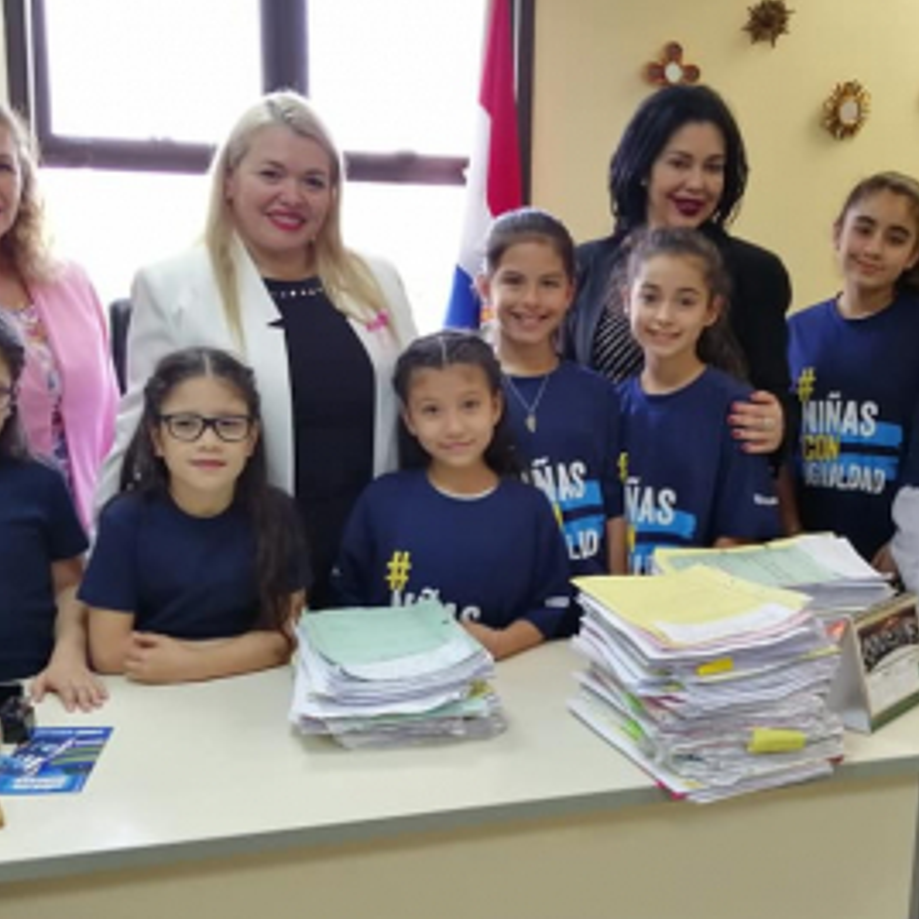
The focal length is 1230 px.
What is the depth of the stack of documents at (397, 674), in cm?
158.1
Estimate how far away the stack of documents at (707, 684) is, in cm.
155.7
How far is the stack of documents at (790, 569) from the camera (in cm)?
180.4
